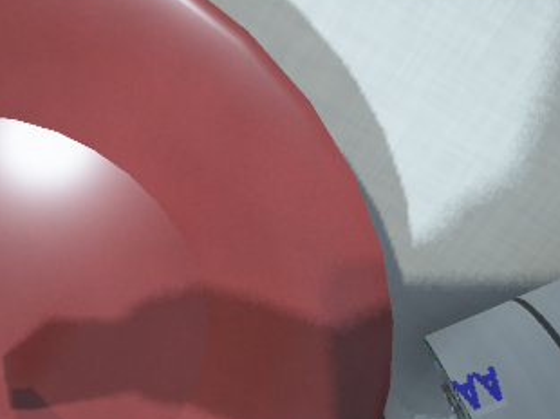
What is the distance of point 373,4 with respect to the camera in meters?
0.104

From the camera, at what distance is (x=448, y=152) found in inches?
4.51

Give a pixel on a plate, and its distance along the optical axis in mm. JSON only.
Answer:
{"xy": [6, 235], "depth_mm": 109}

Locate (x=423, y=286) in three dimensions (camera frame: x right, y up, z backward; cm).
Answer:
(3.3, -1.8, -12.5)

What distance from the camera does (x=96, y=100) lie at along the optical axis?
96 mm

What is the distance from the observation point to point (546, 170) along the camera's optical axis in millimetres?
118

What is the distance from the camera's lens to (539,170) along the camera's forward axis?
11.8 cm

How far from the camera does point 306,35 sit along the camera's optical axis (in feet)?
0.342

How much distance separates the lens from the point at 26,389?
12.2cm

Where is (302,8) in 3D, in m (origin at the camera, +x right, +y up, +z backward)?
(0.004, 0.041, -0.103)

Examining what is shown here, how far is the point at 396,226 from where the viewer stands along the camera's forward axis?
11.9 cm
